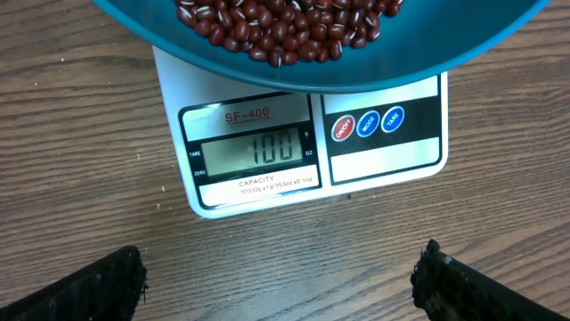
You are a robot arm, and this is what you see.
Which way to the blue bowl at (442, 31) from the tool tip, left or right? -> right
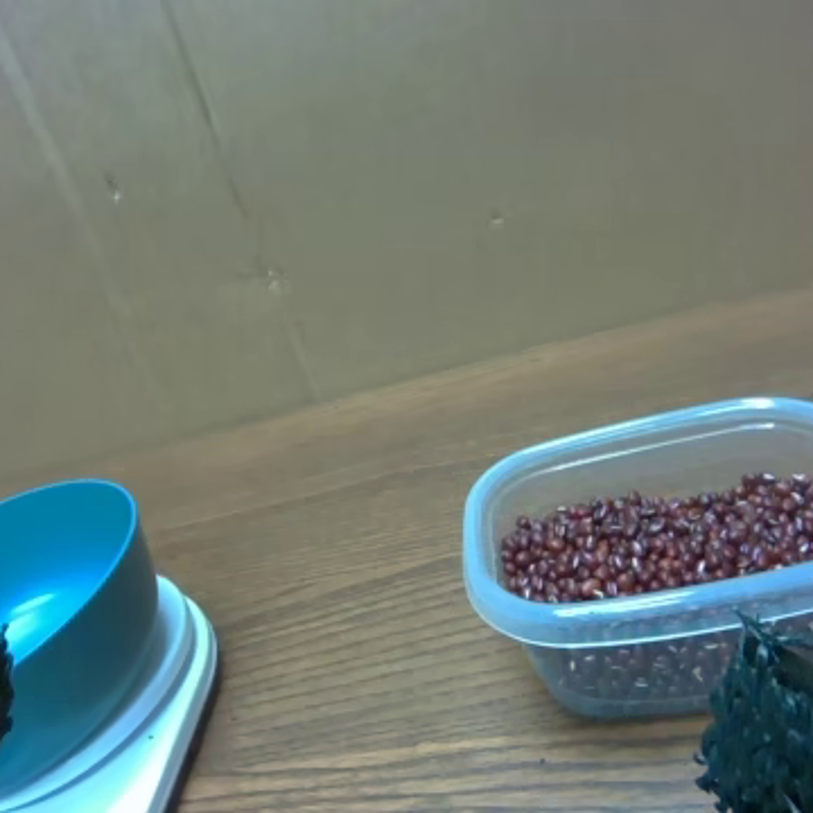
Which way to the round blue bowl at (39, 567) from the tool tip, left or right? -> left
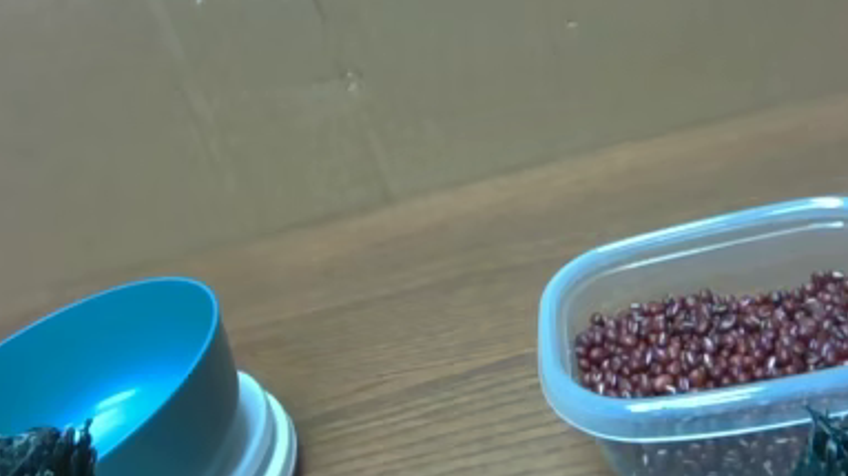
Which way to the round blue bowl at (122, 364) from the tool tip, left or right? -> left
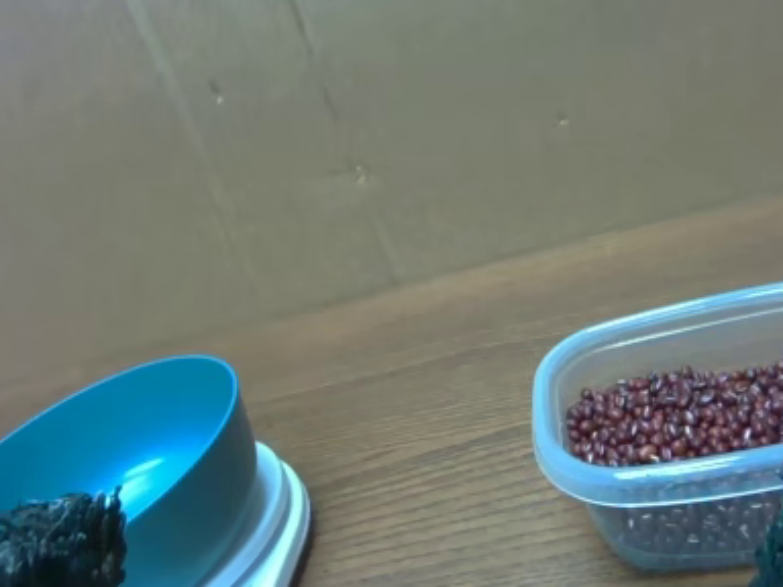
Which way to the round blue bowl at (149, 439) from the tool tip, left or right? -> left
